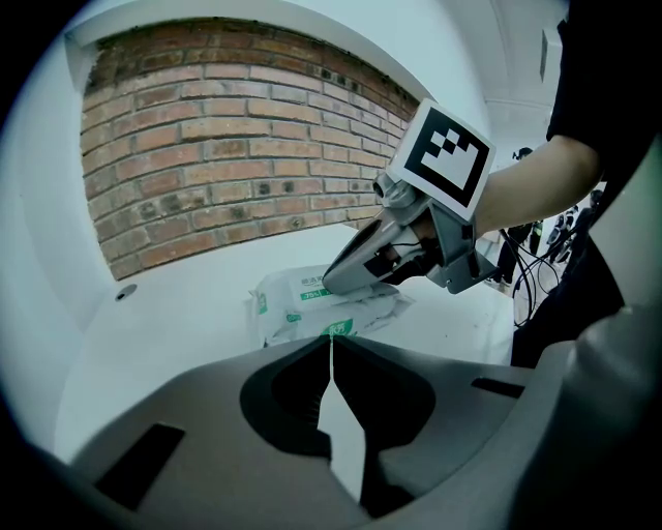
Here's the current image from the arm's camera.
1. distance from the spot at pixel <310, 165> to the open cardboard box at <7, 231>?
Not in view
